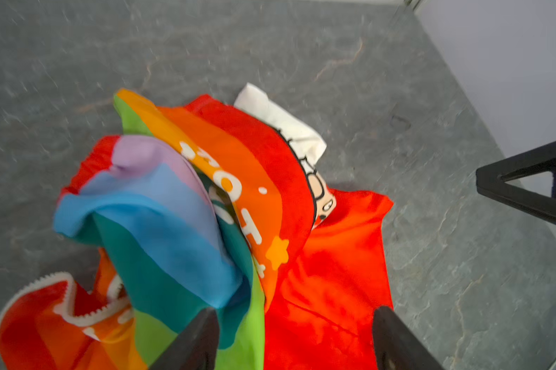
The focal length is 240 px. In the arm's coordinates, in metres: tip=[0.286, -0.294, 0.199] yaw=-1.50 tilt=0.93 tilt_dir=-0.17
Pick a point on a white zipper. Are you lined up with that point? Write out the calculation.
White zipper: pixel (70, 294)
Where the gripper would land, going straight down: (251, 316)
Gap right in the image ≈ -0.134 m
Gap up in the image ≈ 0.016 m
Image right, in the arm's axes = (cos(yaw), sin(yaw)) = (cos(-1.50), sin(-1.50)) = (0.071, -0.997)
Image up, in the arm's axes = (-sin(yaw), cos(yaw)) = (0.997, 0.071)
Move = gap right × image right + gap up × image up = -0.134 × (0.071, -0.997) + 0.016 × (0.997, 0.071) = (0.006, 0.135) m
Target = tip + move = (0.286, -0.294) + (0.006, 0.135) = (0.292, -0.159) m
Distance to move = √(0.006² + 0.135²) = 0.135 m
Lined up (within 0.02 m)? 0.135 ≥ 0.02, so no
